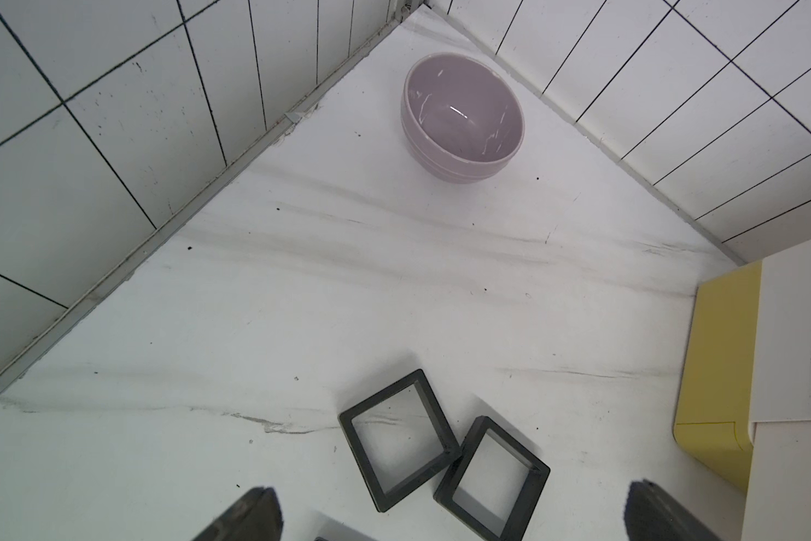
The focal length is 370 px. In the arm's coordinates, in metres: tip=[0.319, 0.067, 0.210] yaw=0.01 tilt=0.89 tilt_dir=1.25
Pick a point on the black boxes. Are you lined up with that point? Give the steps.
Black boxes: at (396, 438)
Spot straight below the gripper: (344, 459)
Error right in the image ≈ 0.037 m
Error up in the image ≈ 0.014 m
Image right, in the arm's axes = (cos(yaw), sin(yaw)) = (cos(0.01), sin(0.01)) = (1.000, 0.010)
Image up, in the arm's axes = (-sin(yaw), cos(yaw)) = (-0.010, 1.000)
Move = error right × image right + error up × image up = 0.037 × (1.000, 0.010) + 0.014 × (-0.010, 1.000) = (0.037, 0.014) m
Target = tip + move = (0.319, 0.067) + (0.037, 0.014) = (0.356, 0.081) m
Length of the move = √(0.037² + 0.014²) = 0.040 m
Lined up (within 0.02 m)? 0.040 ≥ 0.02, so no
